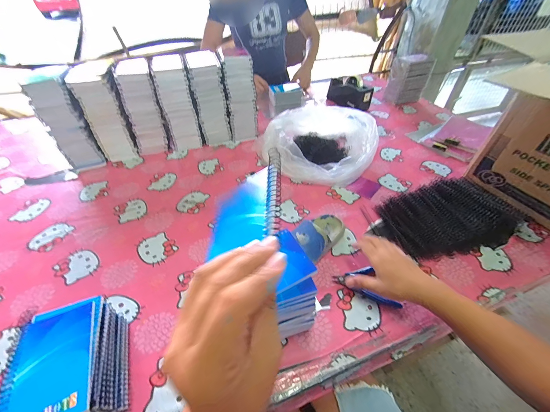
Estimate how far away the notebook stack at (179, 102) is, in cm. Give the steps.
Opposite edges: (163, 55), (188, 149)
Real span ≈ 31.2 cm
Span in the image = √((188 - 163)² + (149 - 55)²) = 97 px
Focal length ≈ 240 px
Distance from the camera = focal length × real span / span in the image = 240 × 31.2 / 97 = 77.2 cm
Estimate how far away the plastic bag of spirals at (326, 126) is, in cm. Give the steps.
Opposite edges: (259, 145), (378, 144)
Real span ≈ 37.1 cm
Span in the image = √((378 - 259)² + (145 - 144)²) = 119 px
Distance from the camera = focal length × real span / span in the image = 240 × 37.1 / 119 = 74.8 cm
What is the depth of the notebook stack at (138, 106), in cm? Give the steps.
Opposite edges: (128, 59), (154, 154)
Real span ≈ 31.3 cm
Span in the image = √((154 - 128)² + (154 - 59)²) = 98 px
Distance from the camera = focal length × real span / span in the image = 240 × 31.3 / 98 = 76.7 cm
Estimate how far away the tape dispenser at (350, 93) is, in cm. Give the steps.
Opposite edges: (329, 86), (372, 97)
Real span ≈ 19.3 cm
Span in the image = √((372 - 329)² + (97 - 86)²) = 44 px
Distance from the camera = focal length × real span / span in the image = 240 × 19.3 / 44 = 105.3 cm
